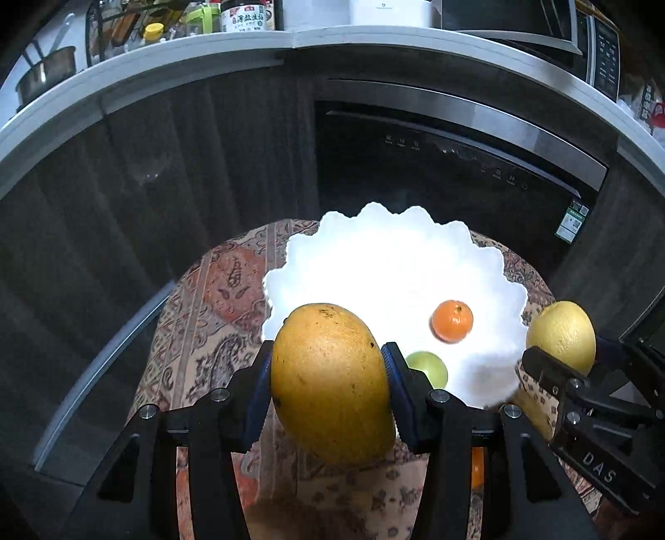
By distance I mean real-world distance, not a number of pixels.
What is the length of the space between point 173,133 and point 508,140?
0.53m

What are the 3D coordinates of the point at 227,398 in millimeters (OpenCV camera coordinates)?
(-33, 38, 72)

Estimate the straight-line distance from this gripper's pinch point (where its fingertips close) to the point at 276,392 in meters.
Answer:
0.04

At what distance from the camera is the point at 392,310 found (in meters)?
0.30

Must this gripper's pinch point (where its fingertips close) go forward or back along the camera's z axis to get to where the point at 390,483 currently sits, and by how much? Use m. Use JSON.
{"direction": "forward", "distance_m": 0.043}

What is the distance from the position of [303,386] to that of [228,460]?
40 mm

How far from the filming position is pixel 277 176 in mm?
536

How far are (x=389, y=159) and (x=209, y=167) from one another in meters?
0.34

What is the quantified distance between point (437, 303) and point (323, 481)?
238 mm

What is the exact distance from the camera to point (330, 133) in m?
0.49

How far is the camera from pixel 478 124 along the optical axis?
1.024ft

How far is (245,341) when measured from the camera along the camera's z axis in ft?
0.91

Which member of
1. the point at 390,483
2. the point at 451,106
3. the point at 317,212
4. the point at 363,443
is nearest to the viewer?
the point at 363,443

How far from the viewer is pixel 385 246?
33.3cm

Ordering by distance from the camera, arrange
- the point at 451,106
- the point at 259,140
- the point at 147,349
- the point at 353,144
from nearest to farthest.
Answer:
the point at 451,106 → the point at 147,349 → the point at 259,140 → the point at 353,144

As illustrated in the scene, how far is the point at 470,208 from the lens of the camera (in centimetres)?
43.1

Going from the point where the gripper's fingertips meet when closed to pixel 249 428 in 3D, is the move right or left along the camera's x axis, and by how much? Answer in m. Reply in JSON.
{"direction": "left", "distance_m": 0.024}

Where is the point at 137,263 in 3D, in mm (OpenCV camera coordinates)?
(-311, -31, 329)

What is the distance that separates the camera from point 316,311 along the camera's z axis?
0.342 ft

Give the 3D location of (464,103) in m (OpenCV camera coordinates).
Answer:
(0.224, -0.295, 0.299)

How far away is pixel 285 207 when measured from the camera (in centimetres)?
61.4

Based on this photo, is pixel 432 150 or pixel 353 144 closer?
pixel 432 150

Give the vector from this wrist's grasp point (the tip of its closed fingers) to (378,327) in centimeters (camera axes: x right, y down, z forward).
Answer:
(5.6, 1.6, 15.2)

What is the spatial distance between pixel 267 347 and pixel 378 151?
47.7 centimetres

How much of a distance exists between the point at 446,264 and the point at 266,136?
0.42m

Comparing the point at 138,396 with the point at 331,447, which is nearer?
the point at 331,447
